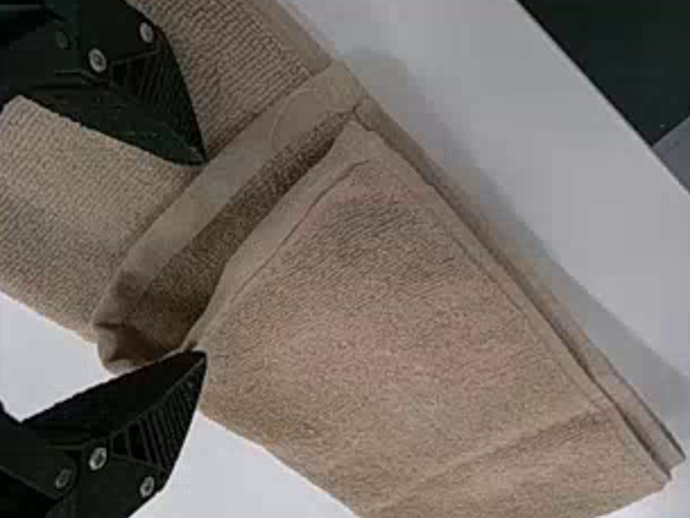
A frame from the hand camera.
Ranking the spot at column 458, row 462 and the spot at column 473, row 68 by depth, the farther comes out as the spot at column 458, row 462.
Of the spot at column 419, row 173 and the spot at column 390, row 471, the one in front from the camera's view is the spot at column 419, row 173.
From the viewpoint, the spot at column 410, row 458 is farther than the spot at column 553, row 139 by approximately 0.09m.
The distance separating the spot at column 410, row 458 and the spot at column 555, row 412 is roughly 0.08m.
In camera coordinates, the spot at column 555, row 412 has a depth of 0.24m.
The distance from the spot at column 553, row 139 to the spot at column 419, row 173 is 0.05m.
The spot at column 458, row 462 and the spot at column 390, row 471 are 0.04m apart.
